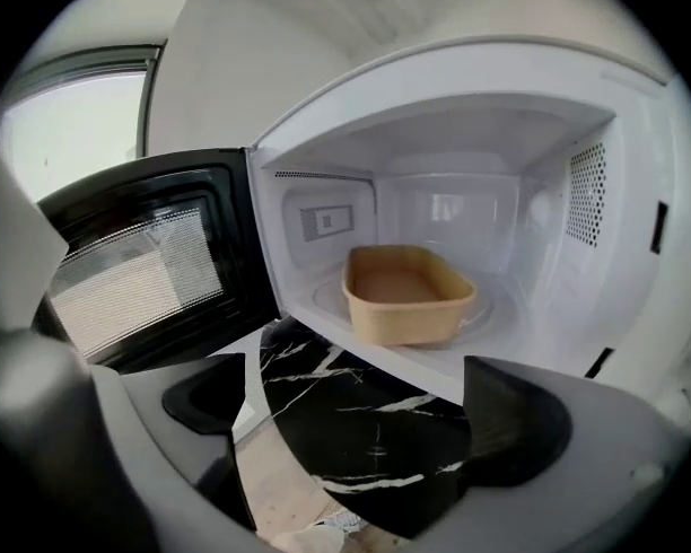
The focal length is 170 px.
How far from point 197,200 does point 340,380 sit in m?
0.246

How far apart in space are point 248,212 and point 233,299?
11.1 centimetres

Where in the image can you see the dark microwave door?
[142, 279]

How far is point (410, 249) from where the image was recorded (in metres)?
0.244

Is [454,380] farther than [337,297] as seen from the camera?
No

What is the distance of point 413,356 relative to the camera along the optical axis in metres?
0.129

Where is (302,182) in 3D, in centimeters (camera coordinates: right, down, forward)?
(-6.0, -13.0, 21.3)

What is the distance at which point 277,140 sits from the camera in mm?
135

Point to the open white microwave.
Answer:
[627,183]

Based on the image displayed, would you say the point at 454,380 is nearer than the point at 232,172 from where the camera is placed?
Yes

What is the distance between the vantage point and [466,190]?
0.813 ft

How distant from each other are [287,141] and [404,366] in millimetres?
225

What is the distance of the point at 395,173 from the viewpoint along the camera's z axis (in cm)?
29.6

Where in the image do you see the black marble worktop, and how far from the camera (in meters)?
[312, 369], 0.177 meters

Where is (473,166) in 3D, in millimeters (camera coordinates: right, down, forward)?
(214, -185, 215)

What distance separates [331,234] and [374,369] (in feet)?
0.775

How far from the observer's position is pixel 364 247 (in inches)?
9.75

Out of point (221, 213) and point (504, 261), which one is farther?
point (504, 261)

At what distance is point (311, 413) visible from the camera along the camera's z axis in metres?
0.130

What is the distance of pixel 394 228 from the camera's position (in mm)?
369
